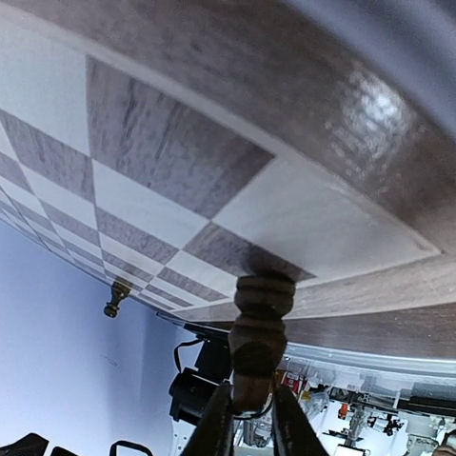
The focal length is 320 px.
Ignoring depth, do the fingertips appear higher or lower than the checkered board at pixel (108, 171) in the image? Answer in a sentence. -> The fingertips are lower in the image.
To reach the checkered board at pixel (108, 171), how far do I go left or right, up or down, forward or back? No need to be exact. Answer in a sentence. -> It needs 32 mm left, 71 mm up and 3 mm forward.
